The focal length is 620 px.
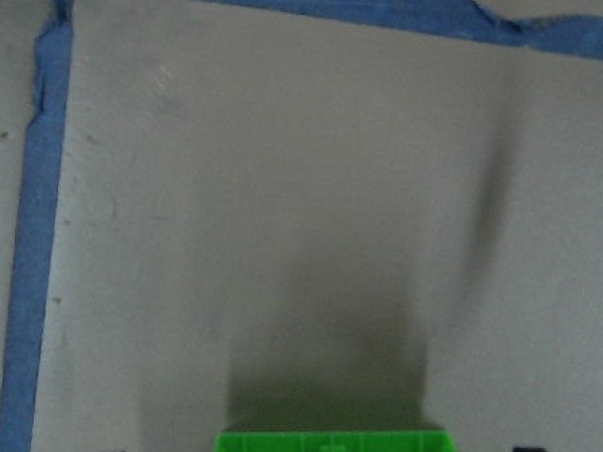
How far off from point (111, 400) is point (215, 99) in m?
0.088

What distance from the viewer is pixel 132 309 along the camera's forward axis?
0.168 metres

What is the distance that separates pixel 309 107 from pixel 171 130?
3.6 centimetres

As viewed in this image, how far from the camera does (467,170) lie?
6.37 inches

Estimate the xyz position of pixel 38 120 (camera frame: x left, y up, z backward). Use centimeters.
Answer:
(6.9, 2.8, -16.1)

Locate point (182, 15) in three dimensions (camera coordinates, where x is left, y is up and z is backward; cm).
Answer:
(3.0, 5.3, -15.7)

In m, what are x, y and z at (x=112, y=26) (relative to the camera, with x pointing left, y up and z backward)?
(0.048, 0.051, -0.157)

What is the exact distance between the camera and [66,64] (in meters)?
0.159

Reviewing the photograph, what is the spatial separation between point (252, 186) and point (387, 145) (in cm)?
3.6

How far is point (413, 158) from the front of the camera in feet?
0.529

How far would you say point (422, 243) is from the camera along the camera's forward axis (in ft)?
0.539

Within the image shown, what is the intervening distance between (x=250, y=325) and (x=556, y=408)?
86 mm

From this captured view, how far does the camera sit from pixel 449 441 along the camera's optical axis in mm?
161

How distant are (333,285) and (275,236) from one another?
0.066ft

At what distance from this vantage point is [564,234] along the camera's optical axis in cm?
16.4

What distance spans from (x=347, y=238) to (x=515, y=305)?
0.048 meters

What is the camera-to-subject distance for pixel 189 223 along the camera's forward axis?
0.539 ft

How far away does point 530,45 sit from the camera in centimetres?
15.7
